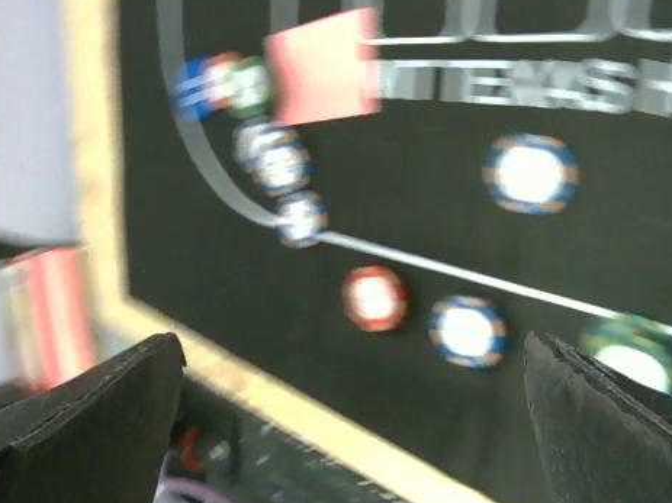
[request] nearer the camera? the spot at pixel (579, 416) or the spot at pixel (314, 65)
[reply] The spot at pixel (579, 416).
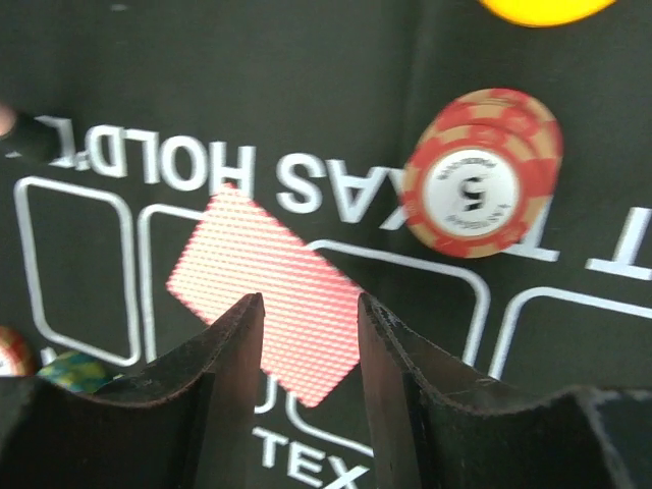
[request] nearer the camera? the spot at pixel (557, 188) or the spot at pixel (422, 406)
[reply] The spot at pixel (422, 406).
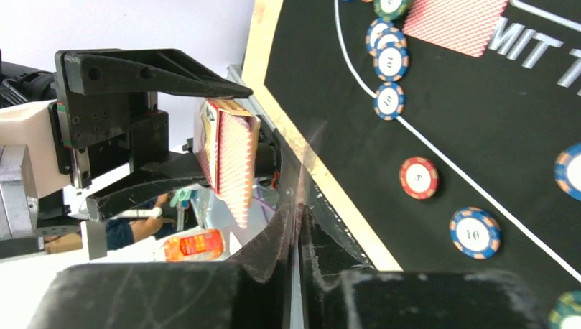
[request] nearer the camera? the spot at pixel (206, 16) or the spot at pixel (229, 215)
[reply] The spot at pixel (206, 16).
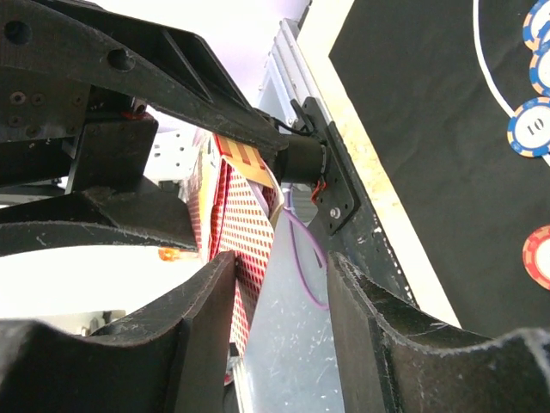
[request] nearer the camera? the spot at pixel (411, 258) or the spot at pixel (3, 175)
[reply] The spot at pixel (3, 175).
